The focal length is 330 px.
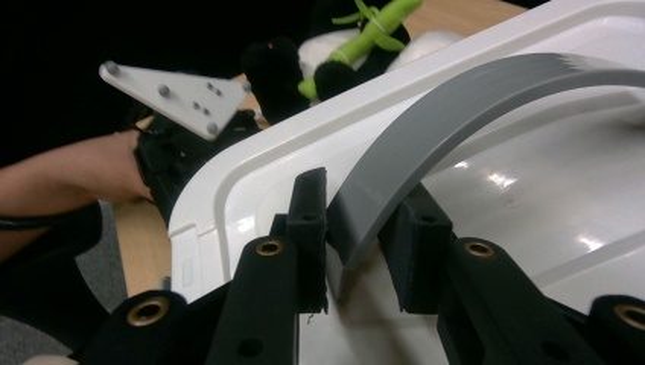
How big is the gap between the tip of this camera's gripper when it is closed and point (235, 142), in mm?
189

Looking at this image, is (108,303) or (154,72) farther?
(108,303)

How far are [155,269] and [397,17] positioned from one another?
0.294m

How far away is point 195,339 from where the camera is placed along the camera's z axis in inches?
2.54

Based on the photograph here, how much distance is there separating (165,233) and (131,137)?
0.097 m

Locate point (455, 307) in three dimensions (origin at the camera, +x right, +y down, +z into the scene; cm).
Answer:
(2.8, 2.7, 7.0)

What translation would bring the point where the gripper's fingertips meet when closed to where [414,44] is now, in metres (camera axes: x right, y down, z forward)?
(0.061, -0.110, 0.137)

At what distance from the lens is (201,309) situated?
65 mm

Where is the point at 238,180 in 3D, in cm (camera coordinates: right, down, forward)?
(-4.3, -0.1, 16.8)

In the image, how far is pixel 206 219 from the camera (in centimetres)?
14.7

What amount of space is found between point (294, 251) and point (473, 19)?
53.5 centimetres

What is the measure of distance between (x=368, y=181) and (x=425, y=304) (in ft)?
0.111

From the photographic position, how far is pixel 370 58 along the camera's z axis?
10.72 inches

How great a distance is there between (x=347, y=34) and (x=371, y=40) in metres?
0.040

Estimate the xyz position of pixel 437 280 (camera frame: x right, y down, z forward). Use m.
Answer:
(0.027, 0.023, 0.077)

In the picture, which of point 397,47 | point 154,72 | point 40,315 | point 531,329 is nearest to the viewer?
point 531,329

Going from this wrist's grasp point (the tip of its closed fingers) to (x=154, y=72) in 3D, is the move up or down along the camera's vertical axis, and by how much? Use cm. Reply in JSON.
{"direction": "up", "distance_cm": 7.6}

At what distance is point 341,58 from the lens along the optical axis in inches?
10.30

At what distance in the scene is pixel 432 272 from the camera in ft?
0.252

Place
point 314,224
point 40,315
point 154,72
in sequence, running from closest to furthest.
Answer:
point 314,224 < point 154,72 < point 40,315

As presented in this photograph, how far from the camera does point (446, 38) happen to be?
0.252 metres

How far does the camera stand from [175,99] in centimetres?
21.2

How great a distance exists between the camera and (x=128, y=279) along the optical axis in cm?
28.9

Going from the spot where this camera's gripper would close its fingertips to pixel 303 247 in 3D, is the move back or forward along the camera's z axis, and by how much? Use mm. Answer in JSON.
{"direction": "back", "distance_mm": 34}

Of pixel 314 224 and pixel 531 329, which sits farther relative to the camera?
pixel 314 224

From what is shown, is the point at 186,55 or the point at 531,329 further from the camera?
the point at 186,55

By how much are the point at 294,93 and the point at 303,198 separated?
20.2 centimetres
